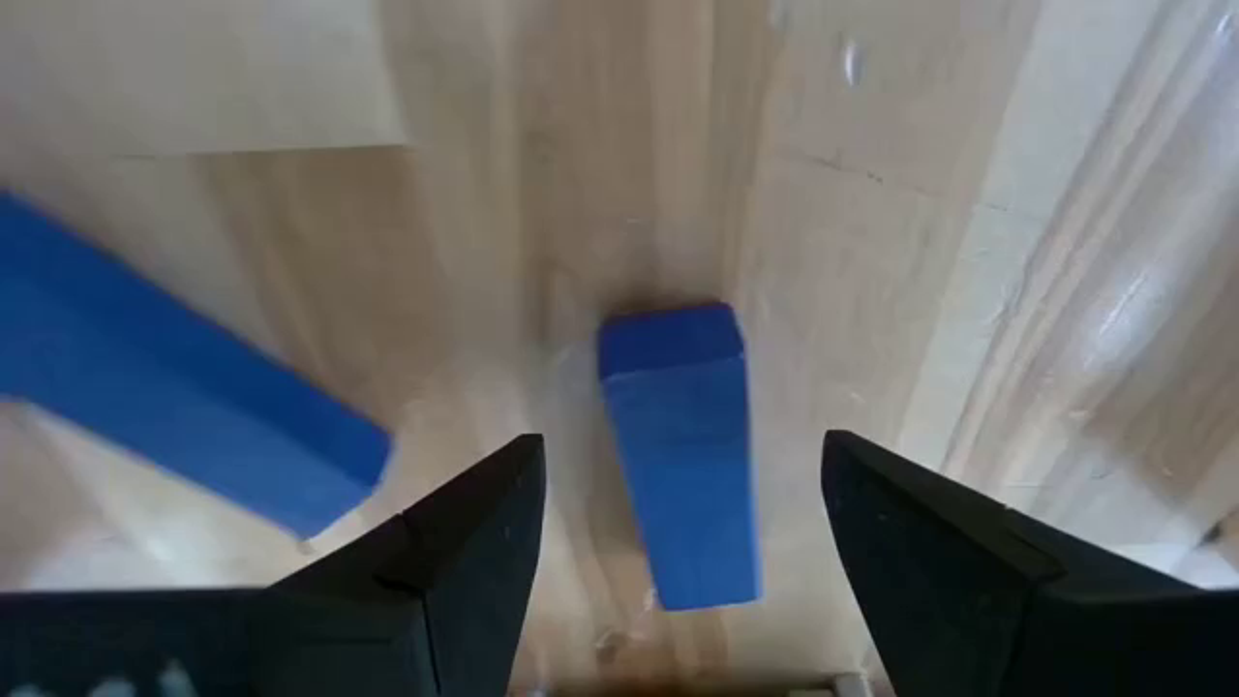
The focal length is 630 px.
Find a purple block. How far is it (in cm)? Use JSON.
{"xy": [676, 450], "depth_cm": 11.5}
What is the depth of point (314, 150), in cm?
9.2
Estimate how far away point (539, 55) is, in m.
0.09
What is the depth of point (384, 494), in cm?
14.3
